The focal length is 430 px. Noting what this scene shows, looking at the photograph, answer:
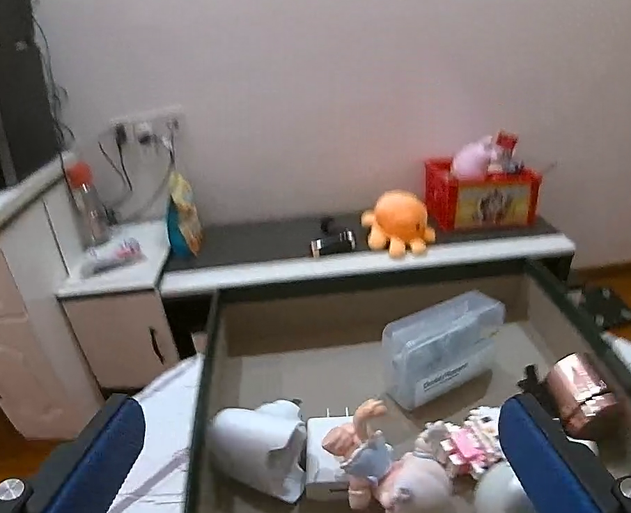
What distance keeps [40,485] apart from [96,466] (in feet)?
0.050

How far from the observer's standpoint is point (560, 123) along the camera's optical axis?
51.61 inches

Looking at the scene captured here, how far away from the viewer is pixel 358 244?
115.6 centimetres

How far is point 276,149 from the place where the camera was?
4.191 feet

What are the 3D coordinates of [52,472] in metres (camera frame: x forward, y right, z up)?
(0.069, -0.055, -0.044)

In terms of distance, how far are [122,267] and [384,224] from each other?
2.335 ft

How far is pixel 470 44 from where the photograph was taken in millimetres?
1170

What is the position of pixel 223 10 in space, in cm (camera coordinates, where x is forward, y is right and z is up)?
(106.5, -26.0, 70.2)

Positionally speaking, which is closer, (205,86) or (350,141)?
(205,86)

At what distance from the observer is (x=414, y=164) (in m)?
1.341

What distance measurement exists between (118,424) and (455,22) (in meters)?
1.379

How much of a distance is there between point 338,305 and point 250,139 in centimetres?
100.5

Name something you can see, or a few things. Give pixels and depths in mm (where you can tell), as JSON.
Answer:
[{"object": "rose-gold tin", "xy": [586, 394], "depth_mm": 226}, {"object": "clear plastic case", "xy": [443, 348]}, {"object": "silver ball", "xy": [499, 495], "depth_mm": 179}, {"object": "red crate", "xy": [482, 195], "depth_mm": 1173}]

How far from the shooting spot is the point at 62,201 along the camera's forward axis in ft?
3.510

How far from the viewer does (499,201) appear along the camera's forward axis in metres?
1.186

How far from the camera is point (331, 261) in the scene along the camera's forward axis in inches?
43.08

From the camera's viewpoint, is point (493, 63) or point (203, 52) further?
point (493, 63)
